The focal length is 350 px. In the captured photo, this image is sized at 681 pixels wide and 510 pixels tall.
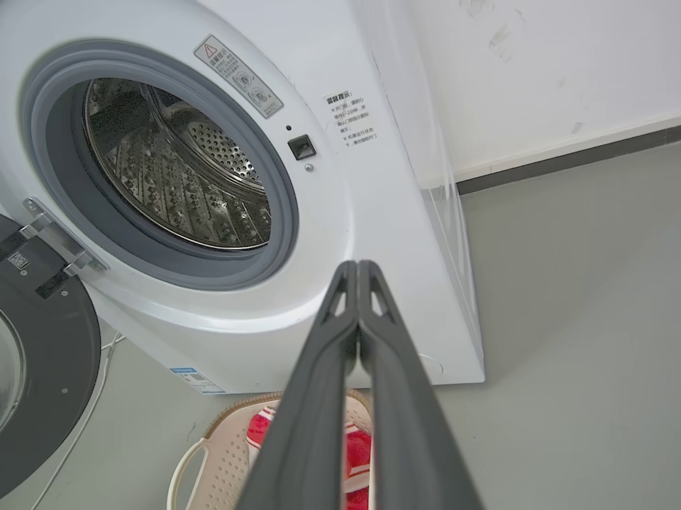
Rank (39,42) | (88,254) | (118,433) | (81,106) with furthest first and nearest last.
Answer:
1. (118,433)
2. (88,254)
3. (81,106)
4. (39,42)

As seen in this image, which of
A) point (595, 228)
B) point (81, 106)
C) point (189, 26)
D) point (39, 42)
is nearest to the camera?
point (189, 26)

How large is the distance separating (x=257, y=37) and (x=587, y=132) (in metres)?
0.872

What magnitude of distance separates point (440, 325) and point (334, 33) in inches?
14.53

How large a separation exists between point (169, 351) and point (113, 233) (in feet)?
0.882

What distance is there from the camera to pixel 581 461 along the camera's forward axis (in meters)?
0.451

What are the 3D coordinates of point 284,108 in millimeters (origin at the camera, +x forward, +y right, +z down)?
(326, -53, -138)

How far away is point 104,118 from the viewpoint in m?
0.555

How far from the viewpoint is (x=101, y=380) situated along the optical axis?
109.9 cm

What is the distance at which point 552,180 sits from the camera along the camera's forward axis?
34.68 inches

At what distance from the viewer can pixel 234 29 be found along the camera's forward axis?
27.1 centimetres

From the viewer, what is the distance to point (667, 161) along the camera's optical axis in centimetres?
75.0

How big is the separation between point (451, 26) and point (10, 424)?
1.063 meters

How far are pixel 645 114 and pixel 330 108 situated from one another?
877 millimetres

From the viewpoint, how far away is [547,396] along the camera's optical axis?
52.7 cm

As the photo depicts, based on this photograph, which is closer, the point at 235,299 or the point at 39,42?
the point at 39,42

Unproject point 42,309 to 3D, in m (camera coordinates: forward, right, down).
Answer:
(0.500, -0.427, 0.078)

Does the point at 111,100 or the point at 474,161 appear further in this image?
the point at 474,161

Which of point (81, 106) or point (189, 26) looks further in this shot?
point (81, 106)

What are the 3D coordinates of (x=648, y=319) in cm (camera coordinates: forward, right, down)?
(53.8, 50.3, 10.7)

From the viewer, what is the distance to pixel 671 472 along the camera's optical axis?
1.308ft

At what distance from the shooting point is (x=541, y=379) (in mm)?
549

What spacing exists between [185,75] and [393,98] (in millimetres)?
193
